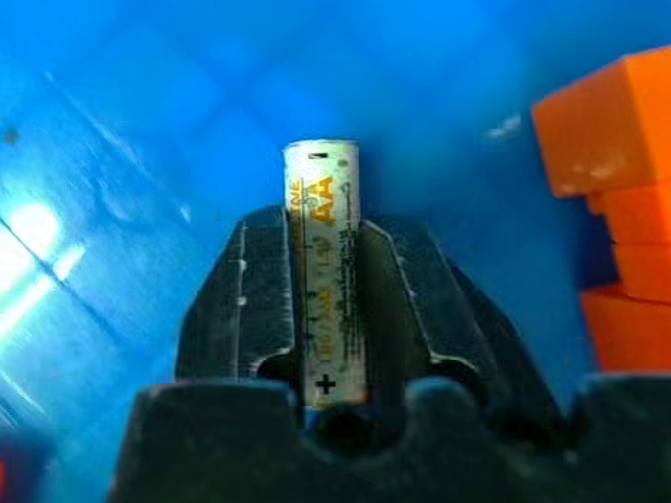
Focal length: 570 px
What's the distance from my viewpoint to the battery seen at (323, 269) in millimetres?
Roughly 110 mm.
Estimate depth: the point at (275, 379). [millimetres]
Roughly 66 mm.
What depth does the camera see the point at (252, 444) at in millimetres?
Roughly 54 mm.
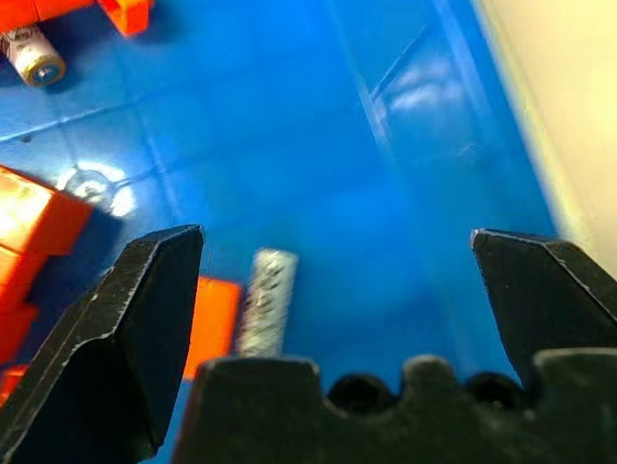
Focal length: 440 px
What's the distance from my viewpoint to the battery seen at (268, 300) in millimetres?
Roughly 134 mm.
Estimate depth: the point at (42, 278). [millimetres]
Roughly 133 mm.
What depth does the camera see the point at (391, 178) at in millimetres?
Roughly 150 mm.
